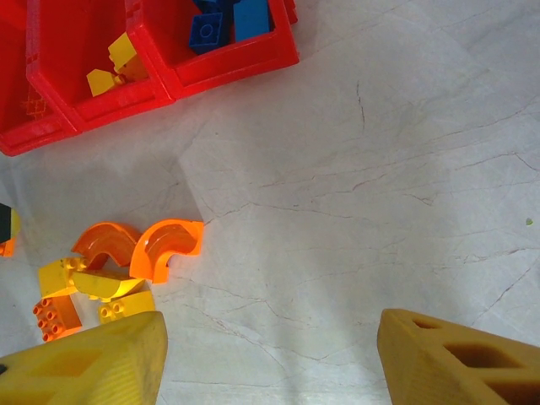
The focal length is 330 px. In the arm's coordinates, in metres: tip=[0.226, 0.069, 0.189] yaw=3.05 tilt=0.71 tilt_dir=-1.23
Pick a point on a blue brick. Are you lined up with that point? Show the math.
Blue brick: pixel (208, 37)
Spot straight below the gripper: (349, 284)
Error right in the picture ≈ -0.111 m
Error up in the picture ≈ 0.224 m
Picture right, in the arm's axes = (cos(yaw), sin(yaw)) = (cos(3.05), sin(3.05)) = (-0.996, 0.091)
Picture up, in the arm's axes = (-sin(yaw), cos(yaw)) = (-0.091, -0.996)
Move = error right · picture right + error up · picture up = -0.111 · (-0.996, 0.091) + 0.224 · (-0.091, -0.996) = (0.090, -0.233) m
Goal = tip + move = (0.226, 0.069) + (0.090, -0.233) = (0.316, -0.164) m
Length of the move = √(0.090² + (-0.233)²) = 0.250 m
Lined up (within 0.02 m)? 0.250 ≥ 0.02, so no
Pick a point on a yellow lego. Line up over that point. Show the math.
Yellow lego: pixel (137, 303)
Spot straight below the gripper: (349, 284)
Error right in the picture ≈ -0.198 m
Error up in the picture ≈ -0.018 m
Picture right, in the arm's axes = (cos(yaw), sin(yaw)) = (cos(3.05), sin(3.05)) = (-0.996, 0.091)
Picture up, in the arm's axes = (-sin(yaw), cos(yaw)) = (-0.091, -0.996)
Move = error right · picture right + error up · picture up = -0.198 · (-0.996, 0.091) + (-0.018) · (-0.091, -0.996) = (0.199, 0.000) m
Goal = tip + move = (0.226, 0.069) + (0.199, 0.000) = (0.425, 0.069) m
Length of the move = √(0.199² + 0.000²) = 0.199 m
Lined up before the move (within 0.02 m)? 0.199 ≥ 0.02, so no
